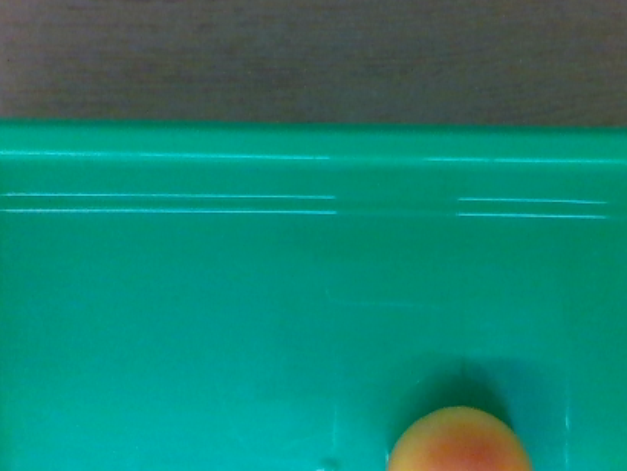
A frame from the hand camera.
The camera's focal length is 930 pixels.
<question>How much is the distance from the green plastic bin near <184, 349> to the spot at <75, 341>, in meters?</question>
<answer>About 0.048 m apart.</answer>
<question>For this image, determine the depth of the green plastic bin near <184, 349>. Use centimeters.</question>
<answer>About 41.8 cm.</answer>
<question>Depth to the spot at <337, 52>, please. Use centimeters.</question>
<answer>About 40.5 cm.</answer>
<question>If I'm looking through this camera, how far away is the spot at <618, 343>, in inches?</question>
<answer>Maybe 15.9 in.</answer>
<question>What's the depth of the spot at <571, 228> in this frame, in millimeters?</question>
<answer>Roughly 401 mm.</answer>
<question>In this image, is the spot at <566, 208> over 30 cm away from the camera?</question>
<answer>yes</answer>
